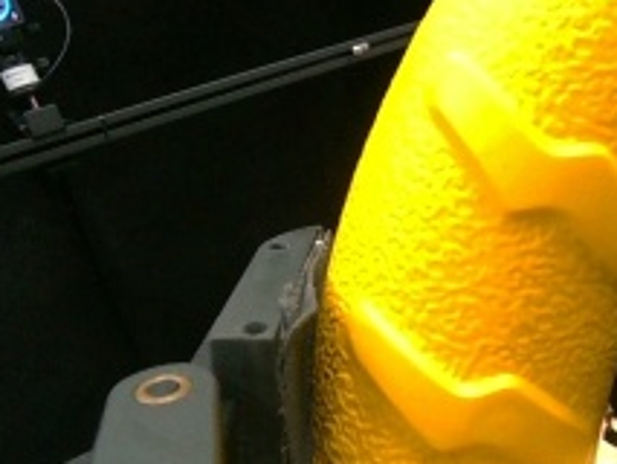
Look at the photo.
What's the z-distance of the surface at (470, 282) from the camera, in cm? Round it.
7
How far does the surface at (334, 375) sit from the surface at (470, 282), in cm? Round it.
2
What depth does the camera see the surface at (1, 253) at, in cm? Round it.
104
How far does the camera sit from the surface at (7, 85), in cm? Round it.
97
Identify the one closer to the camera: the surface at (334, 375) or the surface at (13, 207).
surface at (334, 375)
